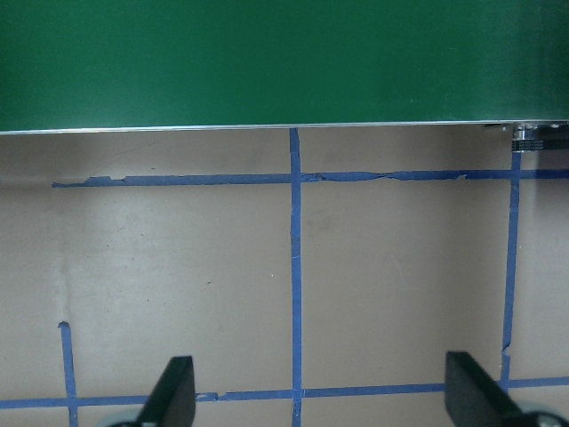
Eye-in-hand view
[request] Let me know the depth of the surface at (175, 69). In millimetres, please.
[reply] Roughly 346 mm.
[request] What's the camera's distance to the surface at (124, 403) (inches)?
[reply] Roughly 17.9 in.
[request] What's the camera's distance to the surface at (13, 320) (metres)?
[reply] Roughly 0.436 m.
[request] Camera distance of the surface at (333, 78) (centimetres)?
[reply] Roughly 35.2 cm.
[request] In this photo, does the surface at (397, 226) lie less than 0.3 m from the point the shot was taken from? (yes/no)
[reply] No.
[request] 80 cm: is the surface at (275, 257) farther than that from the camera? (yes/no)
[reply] No.
